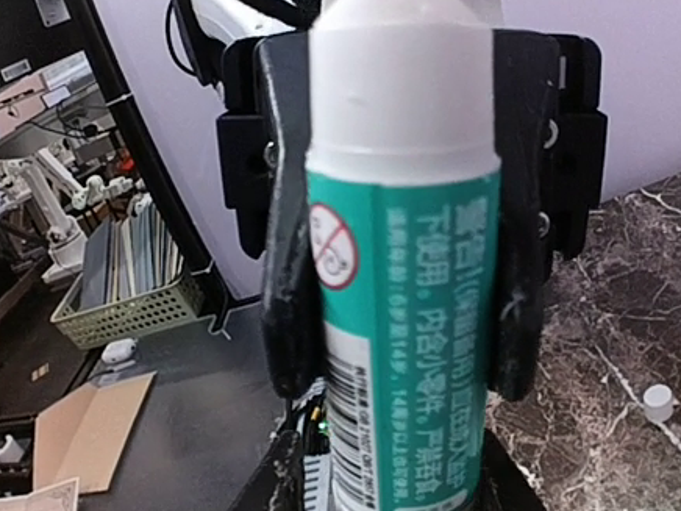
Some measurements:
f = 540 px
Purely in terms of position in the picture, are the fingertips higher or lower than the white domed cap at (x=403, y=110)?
Lower
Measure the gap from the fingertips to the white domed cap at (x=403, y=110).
Around 2.8 in
